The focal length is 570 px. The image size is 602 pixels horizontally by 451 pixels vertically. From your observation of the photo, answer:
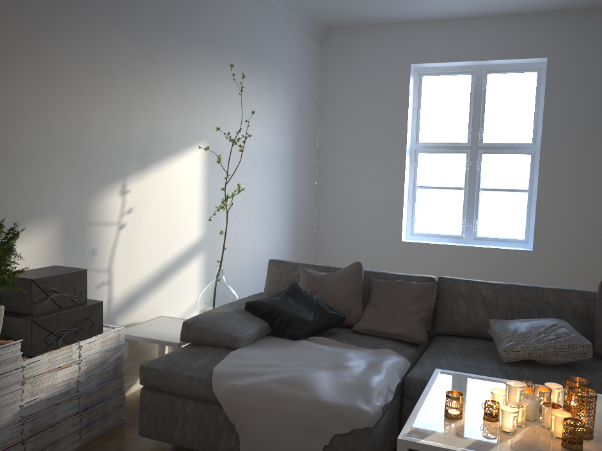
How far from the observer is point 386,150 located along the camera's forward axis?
5.63 meters

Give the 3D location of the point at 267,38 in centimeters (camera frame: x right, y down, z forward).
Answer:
(-28, -153, 469)

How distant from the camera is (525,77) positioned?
5.34m

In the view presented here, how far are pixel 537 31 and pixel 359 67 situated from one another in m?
1.64

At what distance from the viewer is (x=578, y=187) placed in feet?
16.4

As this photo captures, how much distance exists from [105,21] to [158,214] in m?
1.13

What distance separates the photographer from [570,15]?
4944 millimetres

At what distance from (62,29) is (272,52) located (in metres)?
2.33

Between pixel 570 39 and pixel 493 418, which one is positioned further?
pixel 570 39

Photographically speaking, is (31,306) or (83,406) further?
(83,406)

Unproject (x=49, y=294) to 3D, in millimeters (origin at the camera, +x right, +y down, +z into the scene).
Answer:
(-1095, 301, 2457)

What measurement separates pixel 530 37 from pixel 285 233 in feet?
9.16

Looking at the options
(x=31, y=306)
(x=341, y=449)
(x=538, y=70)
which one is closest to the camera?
(x=341, y=449)

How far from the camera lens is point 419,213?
228 inches

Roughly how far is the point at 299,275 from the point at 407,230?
250 centimetres

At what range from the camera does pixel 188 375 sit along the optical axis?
2.44 metres

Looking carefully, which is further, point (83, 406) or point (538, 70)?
point (538, 70)

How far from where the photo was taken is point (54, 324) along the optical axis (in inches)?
95.5

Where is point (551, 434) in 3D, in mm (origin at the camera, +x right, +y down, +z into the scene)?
(778, 647, 1750)

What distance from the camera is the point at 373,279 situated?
3353 millimetres

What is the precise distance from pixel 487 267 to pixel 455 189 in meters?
0.83

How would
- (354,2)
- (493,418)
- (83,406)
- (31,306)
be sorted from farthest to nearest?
(354,2)
(83,406)
(31,306)
(493,418)

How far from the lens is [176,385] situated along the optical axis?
242 centimetres
